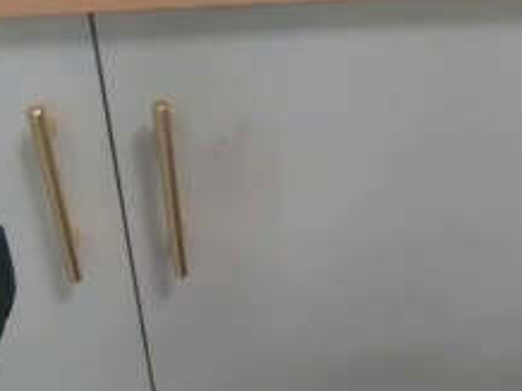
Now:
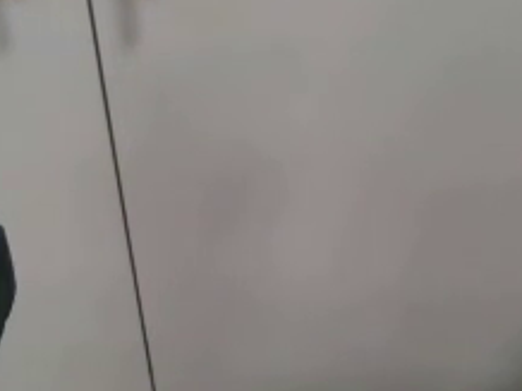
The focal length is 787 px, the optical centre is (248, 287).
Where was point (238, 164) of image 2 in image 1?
[247, 369]
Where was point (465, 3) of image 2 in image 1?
[426, 266]
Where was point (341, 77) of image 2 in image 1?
[329, 313]
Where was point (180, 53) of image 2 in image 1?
[203, 302]
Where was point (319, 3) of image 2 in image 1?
[312, 269]
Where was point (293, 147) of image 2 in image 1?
[291, 357]
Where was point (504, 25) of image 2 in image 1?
[457, 277]
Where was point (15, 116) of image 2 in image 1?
[72, 343]
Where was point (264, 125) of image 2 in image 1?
[268, 345]
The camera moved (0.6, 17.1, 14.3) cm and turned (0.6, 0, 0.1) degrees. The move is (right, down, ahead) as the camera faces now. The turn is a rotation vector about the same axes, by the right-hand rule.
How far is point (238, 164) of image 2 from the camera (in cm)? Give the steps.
Same point in image 1: (247, 369)
Lens distortion: small
With the camera's turn undone = (247, 369) rotated by (-0.6, 0, -0.1) degrees = (247, 377)
Shift in y = 377 - 164 = 213 px
Pixels from centre = 377 - 287 = 90 px
Depth = (focal length · move down - pixels from centre · move ahead) / shift = (787 · 17.1 - 90 · 14.3) / 213 = (13457.7 - 1287) / 213 = 12170.7 / 213 = 57.1 cm
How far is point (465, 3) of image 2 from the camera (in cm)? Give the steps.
Same point in image 1: (426, 266)
Lens distortion: small
With the camera's turn undone = (426, 266) rotated by (-0.6, 0, -0.1) degrees = (426, 274)
Shift in y = 274 - 3 = 271 px
Pixels from centre = 274 - 287 = -13 px
Depth = (focal length · move down - pixels from centre · move ahead) / shift = (787 · 17.1 - (-13) · 14.3) / 271 = (13457.7 - (-185.9)) / 271 = 13643.6 / 271 = 50.3 cm
